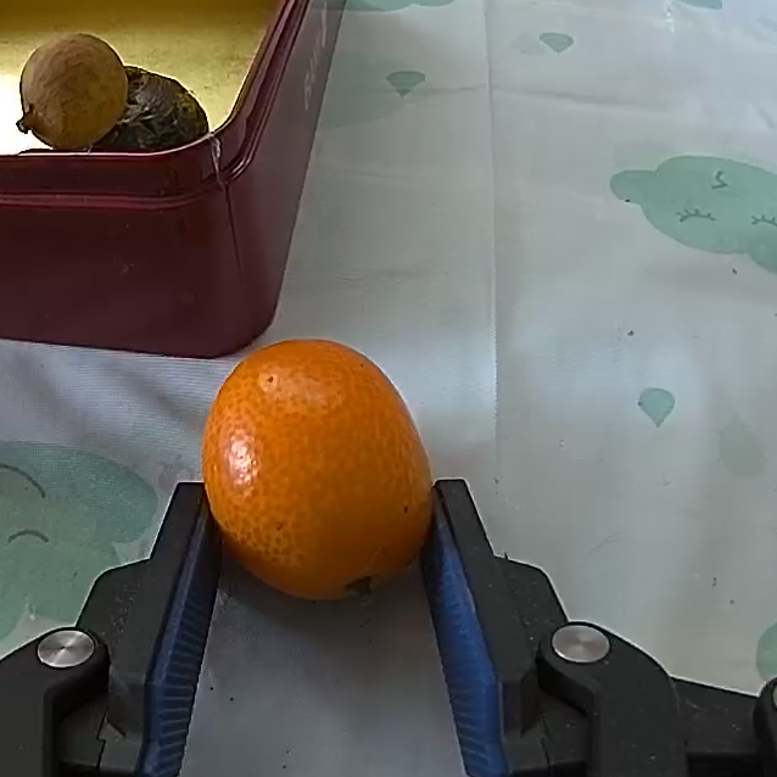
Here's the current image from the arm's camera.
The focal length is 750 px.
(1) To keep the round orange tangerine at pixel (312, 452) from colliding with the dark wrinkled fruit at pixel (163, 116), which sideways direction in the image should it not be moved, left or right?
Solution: Left.
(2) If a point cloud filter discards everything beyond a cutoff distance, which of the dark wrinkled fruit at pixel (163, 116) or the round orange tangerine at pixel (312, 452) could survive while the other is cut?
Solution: The round orange tangerine.
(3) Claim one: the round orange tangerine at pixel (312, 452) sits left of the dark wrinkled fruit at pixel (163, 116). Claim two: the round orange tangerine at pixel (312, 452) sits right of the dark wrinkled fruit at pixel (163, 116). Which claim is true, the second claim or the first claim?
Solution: The second claim.
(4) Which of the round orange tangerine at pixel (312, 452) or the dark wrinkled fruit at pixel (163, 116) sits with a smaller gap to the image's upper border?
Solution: The dark wrinkled fruit.
